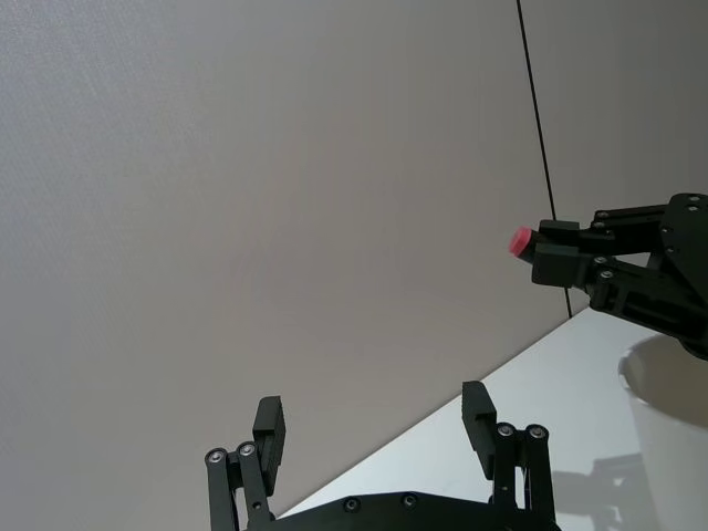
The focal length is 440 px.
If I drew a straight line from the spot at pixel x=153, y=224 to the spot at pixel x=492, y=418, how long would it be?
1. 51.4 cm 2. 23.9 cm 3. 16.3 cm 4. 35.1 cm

2

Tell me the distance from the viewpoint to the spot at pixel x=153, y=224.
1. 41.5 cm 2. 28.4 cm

2

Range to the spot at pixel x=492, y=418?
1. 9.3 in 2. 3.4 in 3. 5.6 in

3

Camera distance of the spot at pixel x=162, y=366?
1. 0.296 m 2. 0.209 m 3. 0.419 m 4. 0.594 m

1

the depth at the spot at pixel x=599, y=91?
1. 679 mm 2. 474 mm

2

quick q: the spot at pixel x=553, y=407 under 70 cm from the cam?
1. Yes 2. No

1

